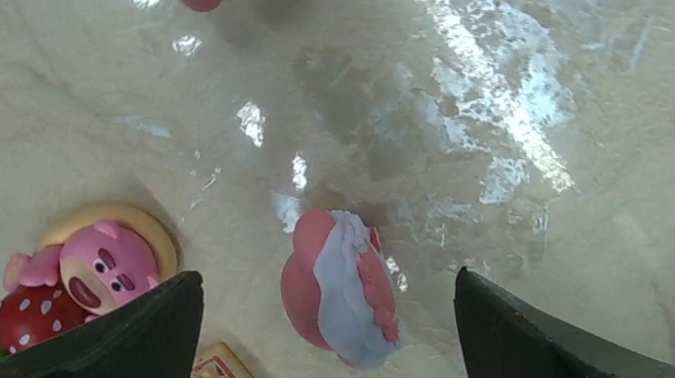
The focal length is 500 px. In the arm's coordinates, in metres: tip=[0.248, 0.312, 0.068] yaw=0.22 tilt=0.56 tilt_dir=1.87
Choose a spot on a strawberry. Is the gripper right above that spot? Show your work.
Strawberry: at (33, 314)
Where the gripper would land: (327, 274)
Offset right in the image ≈ -0.105 m
Offset up in the image ≈ -0.024 m
Image right, in the arm's axes = (cos(yaw), sin(yaw)) = (cos(0.22), sin(0.22)) = (0.976, 0.218)
Image up, in the arm's axes = (-sin(yaw), cos(yaw)) = (-0.218, 0.976)
Move = offset right × image right + offset up × image up = -0.105 × (0.976, 0.218) + (-0.024) × (-0.218, 0.976) = (-0.097, -0.046) m
Target = tip + move = (0.248, 0.312) + (-0.097, -0.046) = (0.151, 0.266) m
Distance to move = √((-0.097)² + (-0.046)²) = 0.107 m
Lined up (within 0.02 m)? 0.107 ≥ 0.02, so no
